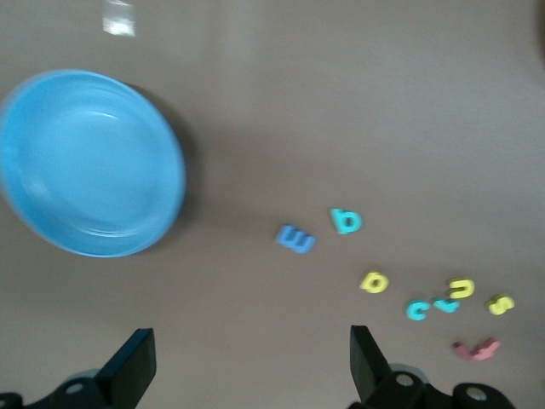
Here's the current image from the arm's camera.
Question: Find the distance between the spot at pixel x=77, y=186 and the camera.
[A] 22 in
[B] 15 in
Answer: B

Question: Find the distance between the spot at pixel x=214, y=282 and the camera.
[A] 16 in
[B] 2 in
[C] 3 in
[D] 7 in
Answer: A

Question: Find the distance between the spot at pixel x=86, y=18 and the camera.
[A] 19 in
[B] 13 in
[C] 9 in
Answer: B

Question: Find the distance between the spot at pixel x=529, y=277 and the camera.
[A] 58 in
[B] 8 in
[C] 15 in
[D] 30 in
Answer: C

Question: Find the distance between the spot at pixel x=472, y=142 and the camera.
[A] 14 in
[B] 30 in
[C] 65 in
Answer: A

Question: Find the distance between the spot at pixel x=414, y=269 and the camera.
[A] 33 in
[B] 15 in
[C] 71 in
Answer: B

